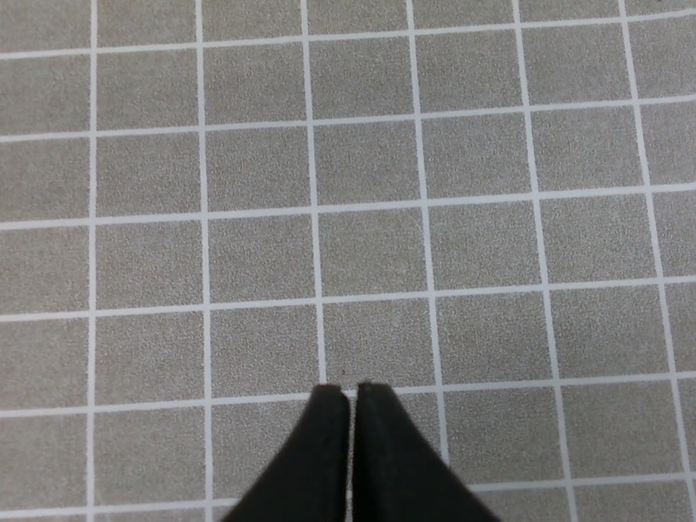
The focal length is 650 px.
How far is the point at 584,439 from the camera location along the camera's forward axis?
0.267 m

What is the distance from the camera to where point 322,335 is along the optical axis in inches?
10.77

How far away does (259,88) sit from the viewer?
11.59 inches

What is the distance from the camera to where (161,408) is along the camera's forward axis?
26.7 cm

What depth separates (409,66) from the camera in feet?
0.975

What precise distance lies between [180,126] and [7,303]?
105mm

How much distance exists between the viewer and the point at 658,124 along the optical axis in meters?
0.293

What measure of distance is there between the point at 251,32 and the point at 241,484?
0.197 m

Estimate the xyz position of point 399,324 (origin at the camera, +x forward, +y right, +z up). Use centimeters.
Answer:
(27.5, 2.2, -2.7)

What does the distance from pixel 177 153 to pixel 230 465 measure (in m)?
0.135

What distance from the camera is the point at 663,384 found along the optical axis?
0.272 meters

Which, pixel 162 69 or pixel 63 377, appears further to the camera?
pixel 162 69

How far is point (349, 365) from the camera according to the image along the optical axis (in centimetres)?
27.1

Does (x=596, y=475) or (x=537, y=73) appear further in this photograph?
(x=537, y=73)

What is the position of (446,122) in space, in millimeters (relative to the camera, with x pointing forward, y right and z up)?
(292, 44, 62)

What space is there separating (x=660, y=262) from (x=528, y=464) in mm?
103

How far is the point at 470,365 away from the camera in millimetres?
272

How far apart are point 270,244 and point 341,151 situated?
5.2cm

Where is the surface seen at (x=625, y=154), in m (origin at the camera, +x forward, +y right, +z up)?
(0.291, 0.121, 0.047)

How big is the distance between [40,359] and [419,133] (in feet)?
0.616
